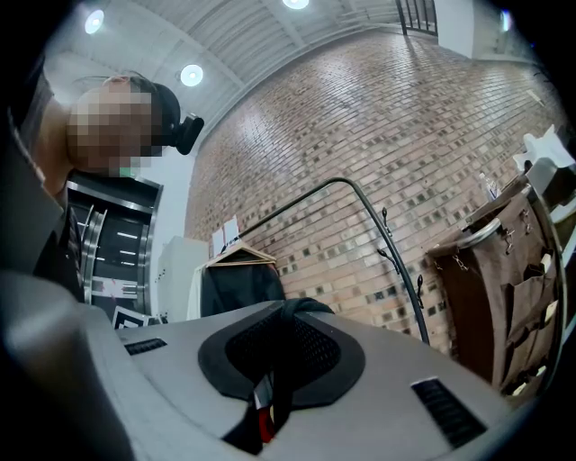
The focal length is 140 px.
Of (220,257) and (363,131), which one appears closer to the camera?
(220,257)

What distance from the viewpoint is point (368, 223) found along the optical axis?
69.1 cm

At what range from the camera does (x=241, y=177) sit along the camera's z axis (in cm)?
144.7

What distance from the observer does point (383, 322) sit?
0.530m

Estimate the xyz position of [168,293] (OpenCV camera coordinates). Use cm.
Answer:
(-116.2, 60.8, 100.1)

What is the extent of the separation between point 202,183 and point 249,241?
1.861 m

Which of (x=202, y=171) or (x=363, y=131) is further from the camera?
(x=202, y=171)

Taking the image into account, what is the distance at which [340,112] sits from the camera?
0.949 m

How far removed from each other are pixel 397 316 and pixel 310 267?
0.548 m

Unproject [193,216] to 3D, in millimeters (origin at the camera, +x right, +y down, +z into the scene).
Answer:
(-1596, -236, 2006)

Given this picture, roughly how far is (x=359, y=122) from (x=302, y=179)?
0.665 m

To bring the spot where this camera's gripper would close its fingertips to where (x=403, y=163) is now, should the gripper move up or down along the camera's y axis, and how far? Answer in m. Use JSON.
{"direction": "up", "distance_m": 0.463}

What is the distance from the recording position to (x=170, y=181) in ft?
7.303

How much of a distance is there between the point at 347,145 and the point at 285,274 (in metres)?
1.023

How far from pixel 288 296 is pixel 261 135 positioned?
178.2 cm

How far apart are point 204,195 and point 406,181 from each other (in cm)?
240.5

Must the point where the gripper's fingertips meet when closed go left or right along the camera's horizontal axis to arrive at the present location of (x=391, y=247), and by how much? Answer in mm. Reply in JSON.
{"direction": "right", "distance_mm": 383}

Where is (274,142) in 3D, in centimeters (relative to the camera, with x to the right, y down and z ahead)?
(-15.2, -94.0, 130.3)

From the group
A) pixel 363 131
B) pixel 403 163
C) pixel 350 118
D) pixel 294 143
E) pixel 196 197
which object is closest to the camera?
pixel 403 163

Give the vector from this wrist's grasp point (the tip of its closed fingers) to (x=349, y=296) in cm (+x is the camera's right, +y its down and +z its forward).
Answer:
(33.9, 30.4, 55.1)

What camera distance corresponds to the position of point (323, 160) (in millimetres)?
932

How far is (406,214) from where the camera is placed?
0.590 metres

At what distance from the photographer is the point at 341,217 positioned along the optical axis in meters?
0.782

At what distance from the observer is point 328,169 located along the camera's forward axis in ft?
2.948

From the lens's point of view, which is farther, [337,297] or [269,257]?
[269,257]

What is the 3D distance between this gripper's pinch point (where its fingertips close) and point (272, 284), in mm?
761

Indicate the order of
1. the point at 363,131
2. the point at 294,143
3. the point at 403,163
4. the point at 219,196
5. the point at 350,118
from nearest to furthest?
the point at 403,163
the point at 363,131
the point at 350,118
the point at 294,143
the point at 219,196
